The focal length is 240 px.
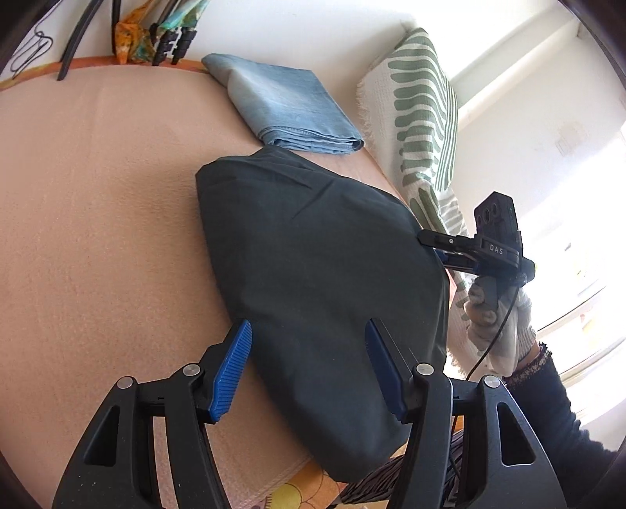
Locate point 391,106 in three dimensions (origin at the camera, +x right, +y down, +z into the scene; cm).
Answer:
(22.0, -41.2, 52.6)

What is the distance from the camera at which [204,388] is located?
0.065 meters

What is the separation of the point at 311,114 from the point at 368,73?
0.366 meters

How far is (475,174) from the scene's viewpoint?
1145mm

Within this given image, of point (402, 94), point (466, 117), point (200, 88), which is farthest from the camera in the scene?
point (466, 117)

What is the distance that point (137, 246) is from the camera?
145 millimetres

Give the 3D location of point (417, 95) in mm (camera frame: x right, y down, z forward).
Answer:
(293, -442, 491)

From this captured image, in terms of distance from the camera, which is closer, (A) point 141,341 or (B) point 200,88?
(A) point 141,341

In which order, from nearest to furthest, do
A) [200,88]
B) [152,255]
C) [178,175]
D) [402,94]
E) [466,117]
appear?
[152,255] < [178,175] < [200,88] < [402,94] < [466,117]

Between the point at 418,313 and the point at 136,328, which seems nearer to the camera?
the point at 136,328

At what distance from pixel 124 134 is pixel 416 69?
0.693m

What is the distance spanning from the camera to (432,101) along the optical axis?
1.654 ft

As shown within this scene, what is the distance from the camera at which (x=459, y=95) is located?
2.667ft

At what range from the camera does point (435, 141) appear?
0.637 meters

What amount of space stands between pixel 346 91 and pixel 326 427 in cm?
76.1

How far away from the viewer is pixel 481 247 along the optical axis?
0.183 m

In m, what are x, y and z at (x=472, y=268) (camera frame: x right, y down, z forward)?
(0.170, 0.009, 0.210)

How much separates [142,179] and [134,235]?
59mm

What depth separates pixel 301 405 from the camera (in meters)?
0.121

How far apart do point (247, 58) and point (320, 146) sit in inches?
10.43

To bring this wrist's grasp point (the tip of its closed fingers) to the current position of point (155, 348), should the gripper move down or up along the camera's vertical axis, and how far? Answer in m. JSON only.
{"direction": "down", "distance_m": 0.022}

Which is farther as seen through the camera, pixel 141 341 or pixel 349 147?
pixel 349 147

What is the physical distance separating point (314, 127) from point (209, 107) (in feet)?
0.559

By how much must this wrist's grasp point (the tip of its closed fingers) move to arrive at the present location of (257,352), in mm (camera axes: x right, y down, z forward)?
(-30, 20, 4)

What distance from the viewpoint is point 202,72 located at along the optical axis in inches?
12.00

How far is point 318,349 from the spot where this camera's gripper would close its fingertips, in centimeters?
2.5

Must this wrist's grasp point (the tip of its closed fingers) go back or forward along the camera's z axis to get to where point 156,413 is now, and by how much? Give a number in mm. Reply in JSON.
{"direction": "back", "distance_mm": 74}
